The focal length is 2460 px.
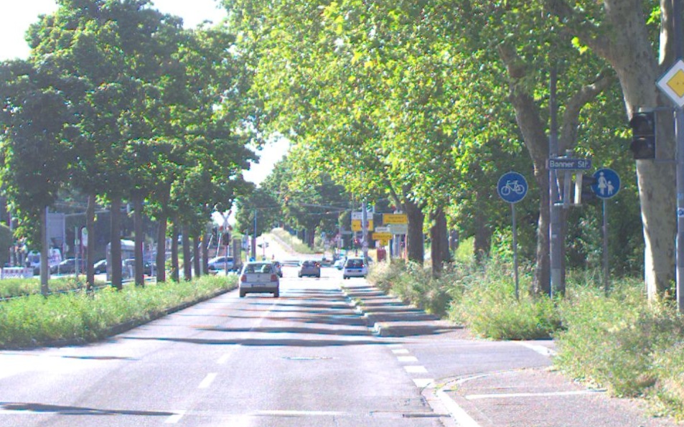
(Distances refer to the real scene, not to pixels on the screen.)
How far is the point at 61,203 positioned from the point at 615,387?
88.8 feet

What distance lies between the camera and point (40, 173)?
49.7m

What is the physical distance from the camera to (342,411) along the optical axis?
941 inches

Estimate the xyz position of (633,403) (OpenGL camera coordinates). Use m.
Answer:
(2.71, -1.76, -22.85)

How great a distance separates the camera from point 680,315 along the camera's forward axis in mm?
25376

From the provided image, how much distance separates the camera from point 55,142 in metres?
48.9

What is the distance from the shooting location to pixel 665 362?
23964 millimetres

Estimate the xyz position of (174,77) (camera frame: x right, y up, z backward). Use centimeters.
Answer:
(-466, 378, -6880)

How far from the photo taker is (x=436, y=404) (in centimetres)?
2536

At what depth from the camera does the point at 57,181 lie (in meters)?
49.6

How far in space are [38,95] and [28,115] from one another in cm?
48

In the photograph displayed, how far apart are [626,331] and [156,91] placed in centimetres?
3243

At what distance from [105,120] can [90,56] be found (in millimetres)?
8152

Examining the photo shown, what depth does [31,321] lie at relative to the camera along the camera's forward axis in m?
41.7

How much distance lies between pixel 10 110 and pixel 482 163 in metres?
17.3

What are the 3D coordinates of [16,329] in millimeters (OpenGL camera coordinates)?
(-5468, -1936, -41216)

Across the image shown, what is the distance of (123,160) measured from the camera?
5913 centimetres

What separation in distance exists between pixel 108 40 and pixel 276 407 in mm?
35447
